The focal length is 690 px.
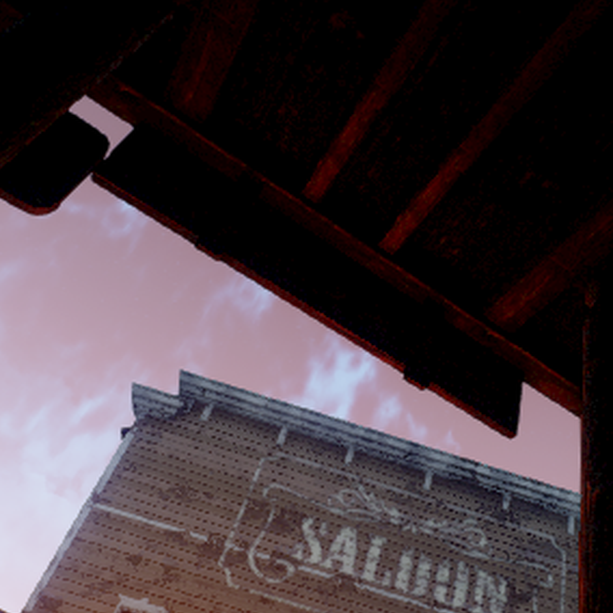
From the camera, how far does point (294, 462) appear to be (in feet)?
53.0

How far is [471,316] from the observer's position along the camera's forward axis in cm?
304

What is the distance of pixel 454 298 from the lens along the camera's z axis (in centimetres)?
304

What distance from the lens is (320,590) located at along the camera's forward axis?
45.5ft

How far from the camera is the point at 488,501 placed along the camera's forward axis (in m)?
16.0

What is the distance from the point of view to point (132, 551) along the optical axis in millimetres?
14079

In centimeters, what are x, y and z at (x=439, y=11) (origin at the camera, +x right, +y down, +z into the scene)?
(45, -94, 235)

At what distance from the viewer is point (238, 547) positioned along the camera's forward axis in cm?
1439

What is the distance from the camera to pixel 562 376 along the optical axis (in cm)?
310

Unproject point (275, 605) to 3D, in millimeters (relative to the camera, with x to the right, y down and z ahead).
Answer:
(-610, 6130, 13553)

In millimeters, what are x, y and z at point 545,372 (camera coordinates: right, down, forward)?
(1121, 315, 3108)

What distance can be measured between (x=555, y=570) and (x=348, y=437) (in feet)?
19.1

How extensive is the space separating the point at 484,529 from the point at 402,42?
14.9m

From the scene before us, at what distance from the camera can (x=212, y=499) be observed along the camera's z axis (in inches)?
598
